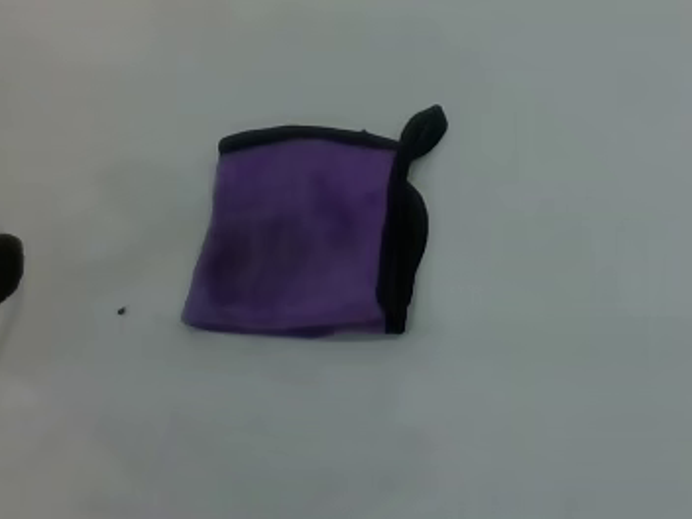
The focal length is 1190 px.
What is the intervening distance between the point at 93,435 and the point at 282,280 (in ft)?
0.385

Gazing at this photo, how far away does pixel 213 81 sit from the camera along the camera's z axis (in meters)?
0.673

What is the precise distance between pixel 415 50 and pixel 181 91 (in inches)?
5.12

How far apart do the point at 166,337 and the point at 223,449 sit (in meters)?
0.070

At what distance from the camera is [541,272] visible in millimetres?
576

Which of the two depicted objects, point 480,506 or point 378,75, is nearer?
point 480,506

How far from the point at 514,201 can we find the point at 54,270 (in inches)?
9.19

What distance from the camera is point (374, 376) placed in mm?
555

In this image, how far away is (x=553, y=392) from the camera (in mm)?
538

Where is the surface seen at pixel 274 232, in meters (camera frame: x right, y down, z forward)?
(-0.036, -0.013, 0.611)

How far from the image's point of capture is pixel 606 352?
0.546 metres

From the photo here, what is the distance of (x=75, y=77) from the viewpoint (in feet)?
2.257

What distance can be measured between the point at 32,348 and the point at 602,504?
281mm

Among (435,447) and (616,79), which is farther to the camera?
(616,79)

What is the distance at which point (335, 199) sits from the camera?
0.617m

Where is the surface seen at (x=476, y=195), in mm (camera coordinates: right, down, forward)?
(66, -32, 606)

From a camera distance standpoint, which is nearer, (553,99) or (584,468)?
(584,468)

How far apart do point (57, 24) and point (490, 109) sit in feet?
0.850

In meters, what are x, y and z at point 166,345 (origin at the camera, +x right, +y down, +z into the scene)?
(-0.086, 0.041, 0.580)

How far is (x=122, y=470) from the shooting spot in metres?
0.544

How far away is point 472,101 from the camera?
63.9cm
